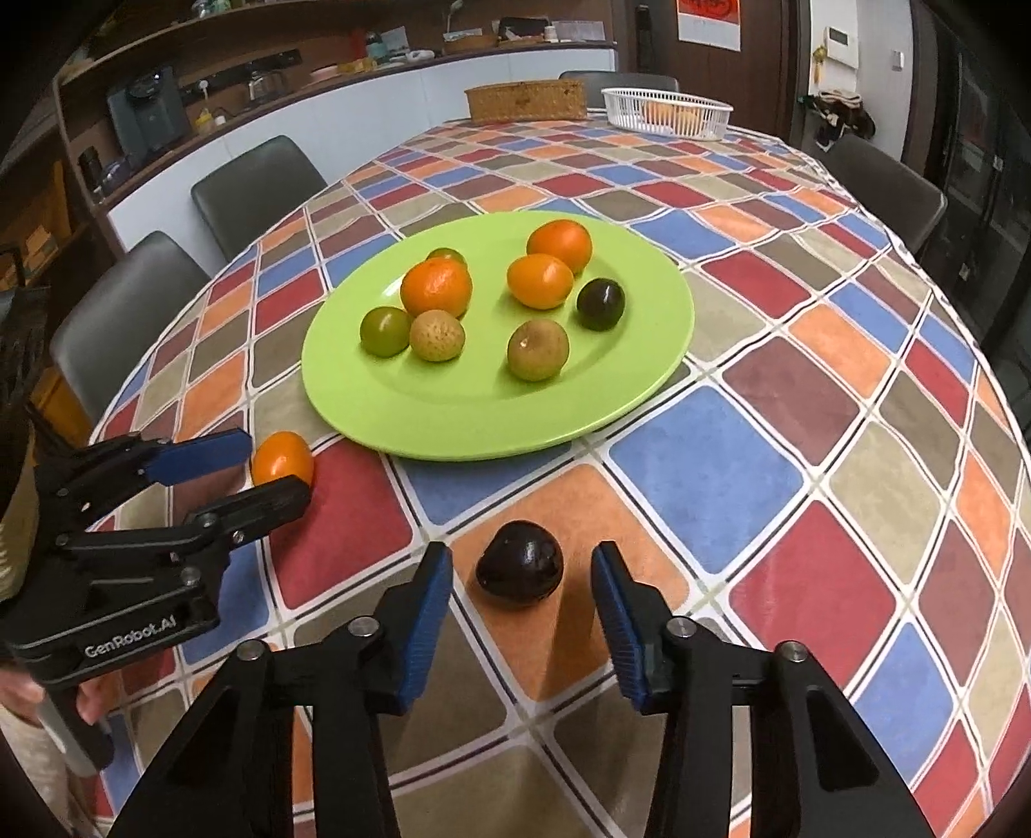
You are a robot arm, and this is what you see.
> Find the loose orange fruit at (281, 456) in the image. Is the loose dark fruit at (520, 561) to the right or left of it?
Right
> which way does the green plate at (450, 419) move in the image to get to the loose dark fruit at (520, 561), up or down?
Down
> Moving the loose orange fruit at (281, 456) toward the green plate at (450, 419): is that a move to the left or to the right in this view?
Right
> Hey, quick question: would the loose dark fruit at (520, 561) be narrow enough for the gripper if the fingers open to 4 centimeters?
Yes
